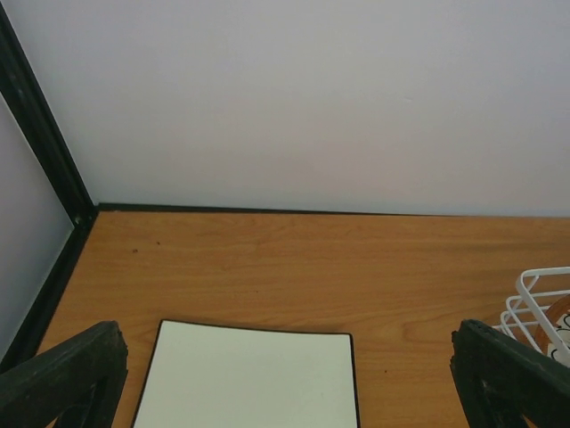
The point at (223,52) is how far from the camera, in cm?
39.6 cm
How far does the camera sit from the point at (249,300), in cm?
43.8 cm
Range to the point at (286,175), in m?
0.525 m
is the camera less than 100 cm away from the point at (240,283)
yes
